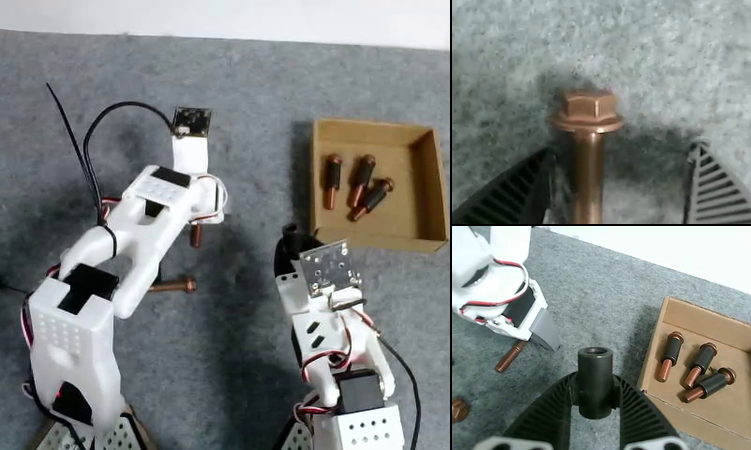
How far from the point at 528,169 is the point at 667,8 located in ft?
0.203

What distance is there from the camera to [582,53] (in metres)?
0.114

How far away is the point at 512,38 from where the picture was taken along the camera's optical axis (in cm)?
11.1

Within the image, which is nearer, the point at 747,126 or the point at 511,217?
the point at 511,217

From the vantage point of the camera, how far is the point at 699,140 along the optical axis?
0.398 feet

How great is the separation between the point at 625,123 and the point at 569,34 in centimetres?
3.2

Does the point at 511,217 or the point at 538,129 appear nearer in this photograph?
the point at 511,217

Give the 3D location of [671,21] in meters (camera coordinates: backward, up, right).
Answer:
(-0.116, 0.027, 0.021)

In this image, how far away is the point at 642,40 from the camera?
116mm

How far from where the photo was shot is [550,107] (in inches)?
4.51

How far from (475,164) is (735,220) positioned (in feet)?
0.235

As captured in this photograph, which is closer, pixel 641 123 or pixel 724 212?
pixel 724 212

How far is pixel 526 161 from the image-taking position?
11.0 cm

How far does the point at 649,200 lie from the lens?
0.122 m

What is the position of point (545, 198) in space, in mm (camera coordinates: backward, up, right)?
(-111, -25, -16)

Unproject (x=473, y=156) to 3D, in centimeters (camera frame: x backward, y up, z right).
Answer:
(-11.3, -1.3, -3.8)

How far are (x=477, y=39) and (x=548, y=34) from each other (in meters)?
0.020

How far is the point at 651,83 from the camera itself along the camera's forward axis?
118 mm

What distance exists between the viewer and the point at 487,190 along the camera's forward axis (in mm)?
101

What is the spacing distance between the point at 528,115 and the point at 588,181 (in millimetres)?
26
